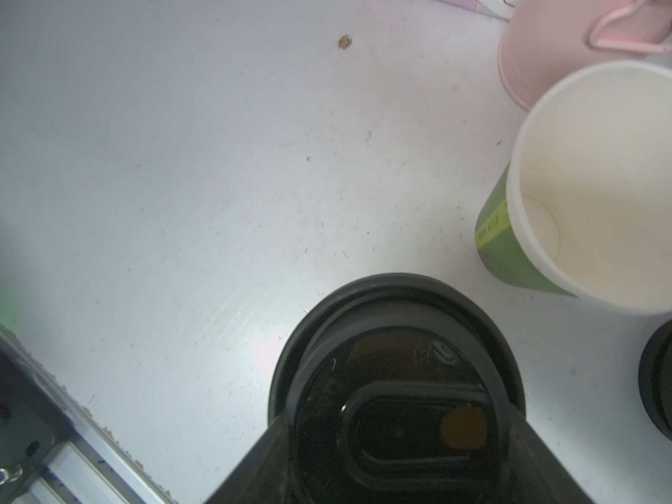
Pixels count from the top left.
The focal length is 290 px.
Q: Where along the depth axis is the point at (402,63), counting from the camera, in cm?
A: 22.3
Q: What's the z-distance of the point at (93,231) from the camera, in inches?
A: 9.8
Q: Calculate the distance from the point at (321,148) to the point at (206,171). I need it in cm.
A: 9.1
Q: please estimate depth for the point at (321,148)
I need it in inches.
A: 8.9
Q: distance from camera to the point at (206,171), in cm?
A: 23.9
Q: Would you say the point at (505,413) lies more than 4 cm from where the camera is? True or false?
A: true
